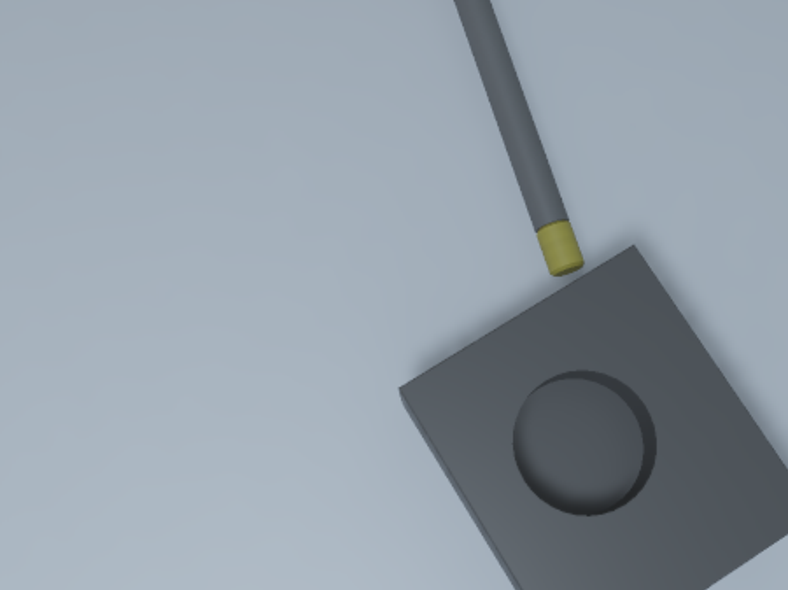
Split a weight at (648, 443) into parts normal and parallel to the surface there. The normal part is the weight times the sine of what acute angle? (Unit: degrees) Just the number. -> 3
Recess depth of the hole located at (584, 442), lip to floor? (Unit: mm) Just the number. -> 16
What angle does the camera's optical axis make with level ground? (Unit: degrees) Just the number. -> 77
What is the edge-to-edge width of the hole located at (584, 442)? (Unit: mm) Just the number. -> 37
